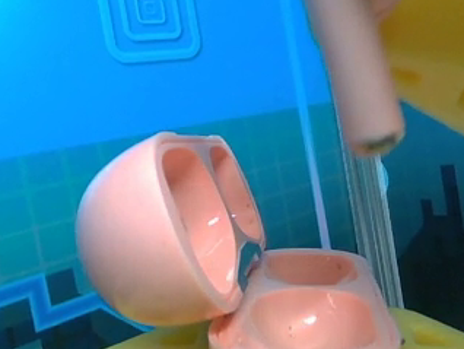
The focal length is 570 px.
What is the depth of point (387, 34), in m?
0.070
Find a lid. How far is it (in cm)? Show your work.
Location: (171, 240)
Edge pixels: (138, 145), (199, 320)
Size in pixels = sqrt((199 - 138)^2 + (320 - 145)^2) = 185 px
Actual size ≈ 2.1 cm
Distance = focal length * actual size / size in pixels = 570 * 2.1 / 185 = 6.5 cm
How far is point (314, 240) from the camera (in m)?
0.748
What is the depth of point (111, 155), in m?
0.568
